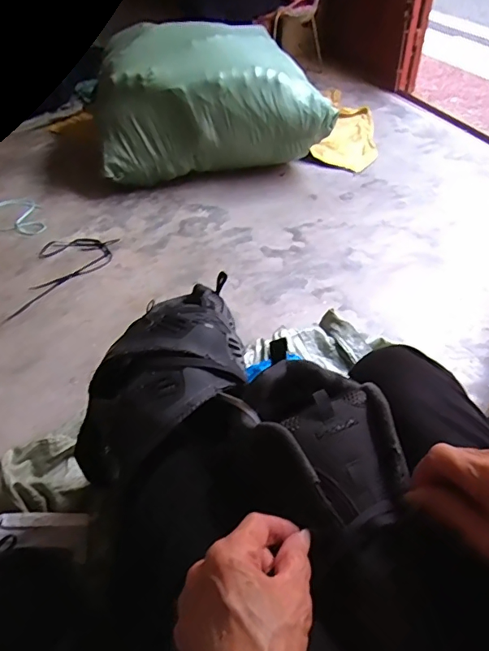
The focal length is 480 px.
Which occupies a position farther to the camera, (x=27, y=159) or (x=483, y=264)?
(x=27, y=159)

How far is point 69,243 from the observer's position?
1425 millimetres

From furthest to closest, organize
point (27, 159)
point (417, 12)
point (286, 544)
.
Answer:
point (417, 12) → point (27, 159) → point (286, 544)

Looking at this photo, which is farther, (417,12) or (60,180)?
(417,12)

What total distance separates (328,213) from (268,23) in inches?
48.75

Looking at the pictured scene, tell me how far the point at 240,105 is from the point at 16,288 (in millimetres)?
849

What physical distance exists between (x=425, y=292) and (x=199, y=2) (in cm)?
170.0

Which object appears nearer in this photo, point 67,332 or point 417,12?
point 67,332

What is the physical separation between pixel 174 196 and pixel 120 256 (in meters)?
0.345

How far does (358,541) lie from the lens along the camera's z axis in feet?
1.088

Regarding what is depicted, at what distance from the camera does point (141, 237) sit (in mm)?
1455

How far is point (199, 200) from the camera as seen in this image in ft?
5.218

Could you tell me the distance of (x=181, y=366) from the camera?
0.438 m

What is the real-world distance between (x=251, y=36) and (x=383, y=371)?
151.6 centimetres

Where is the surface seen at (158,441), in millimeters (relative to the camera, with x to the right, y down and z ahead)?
(-71, 97, 402)

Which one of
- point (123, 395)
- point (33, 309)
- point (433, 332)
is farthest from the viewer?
point (33, 309)

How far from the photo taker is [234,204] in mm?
1559

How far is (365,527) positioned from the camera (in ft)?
1.096

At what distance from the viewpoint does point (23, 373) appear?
1.101 meters

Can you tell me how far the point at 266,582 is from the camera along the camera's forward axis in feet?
0.891

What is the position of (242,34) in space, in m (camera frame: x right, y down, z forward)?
(-0.007, -0.952, 1.576)

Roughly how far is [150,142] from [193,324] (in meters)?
1.230

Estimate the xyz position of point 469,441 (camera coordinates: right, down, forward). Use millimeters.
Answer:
(185, 95, 395)
